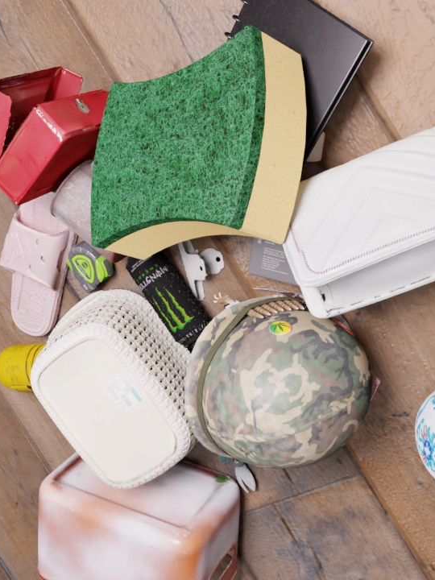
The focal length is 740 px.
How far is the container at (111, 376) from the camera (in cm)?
95.3
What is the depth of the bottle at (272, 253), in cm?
83.7
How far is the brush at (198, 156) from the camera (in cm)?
78.1
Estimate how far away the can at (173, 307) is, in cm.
94.6
